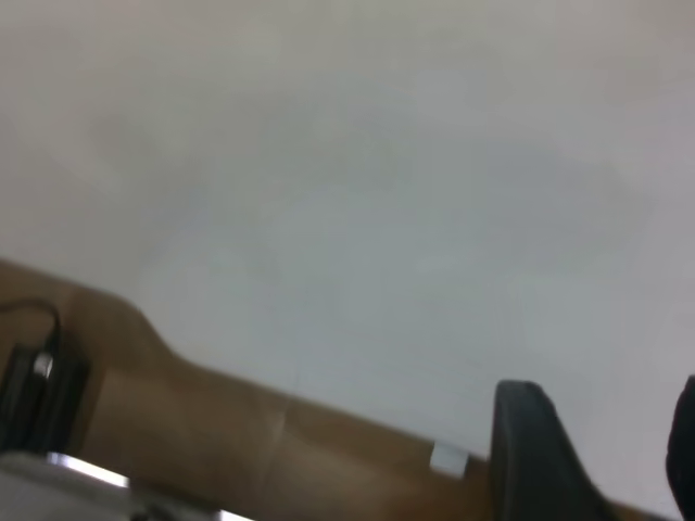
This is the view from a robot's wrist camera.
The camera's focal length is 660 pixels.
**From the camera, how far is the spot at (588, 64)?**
45.4 cm

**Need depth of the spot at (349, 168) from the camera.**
43.9 cm

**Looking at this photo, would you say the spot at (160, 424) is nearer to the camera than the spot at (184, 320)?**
no

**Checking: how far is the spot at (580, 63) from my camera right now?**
45.4 cm

